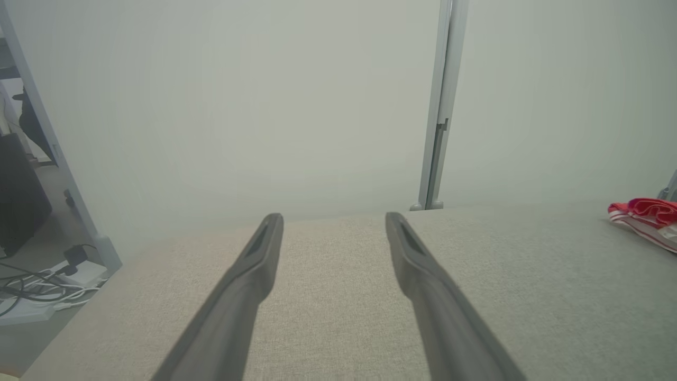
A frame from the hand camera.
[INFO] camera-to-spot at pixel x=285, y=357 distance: 0.253 m
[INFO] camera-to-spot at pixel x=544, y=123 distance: 0.798 m
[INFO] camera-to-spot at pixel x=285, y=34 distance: 0.628 m
